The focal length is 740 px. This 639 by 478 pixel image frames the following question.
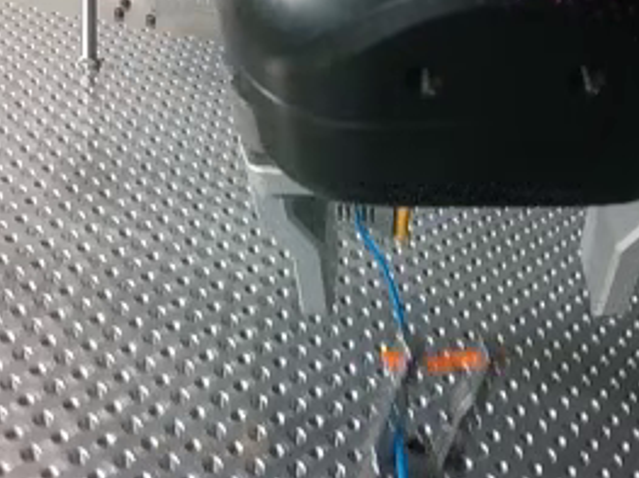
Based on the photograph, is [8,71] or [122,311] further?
[8,71]

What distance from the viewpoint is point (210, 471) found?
14.25 inches

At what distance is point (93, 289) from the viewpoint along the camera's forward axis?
44.2cm

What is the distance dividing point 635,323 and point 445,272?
5.56 inches

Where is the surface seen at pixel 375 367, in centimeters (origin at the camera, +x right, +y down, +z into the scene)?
(3.2, 7.5, 42.7)

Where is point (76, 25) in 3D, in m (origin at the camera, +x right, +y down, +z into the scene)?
(-0.220, -0.196, 0.718)

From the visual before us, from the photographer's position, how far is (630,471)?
395 millimetres

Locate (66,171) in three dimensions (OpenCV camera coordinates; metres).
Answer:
(-0.171, -0.046, 0.532)

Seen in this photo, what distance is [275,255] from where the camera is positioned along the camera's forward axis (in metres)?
0.50

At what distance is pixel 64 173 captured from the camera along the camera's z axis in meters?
0.53

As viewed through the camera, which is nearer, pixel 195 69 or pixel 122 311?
pixel 122 311

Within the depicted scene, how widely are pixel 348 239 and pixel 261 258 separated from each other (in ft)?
0.23

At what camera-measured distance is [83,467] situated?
1.146ft

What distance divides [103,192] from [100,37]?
246mm

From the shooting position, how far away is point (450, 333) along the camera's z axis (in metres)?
0.46

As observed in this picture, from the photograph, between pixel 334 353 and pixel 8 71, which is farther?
pixel 8 71

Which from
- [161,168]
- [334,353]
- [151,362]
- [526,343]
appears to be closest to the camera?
[151,362]

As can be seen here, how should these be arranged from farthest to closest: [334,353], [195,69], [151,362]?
[195,69] → [334,353] → [151,362]

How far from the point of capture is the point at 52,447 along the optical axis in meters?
0.36

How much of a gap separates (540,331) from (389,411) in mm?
294

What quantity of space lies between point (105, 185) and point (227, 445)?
0.23 m

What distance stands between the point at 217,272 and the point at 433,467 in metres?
0.27

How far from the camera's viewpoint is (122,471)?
1.151ft
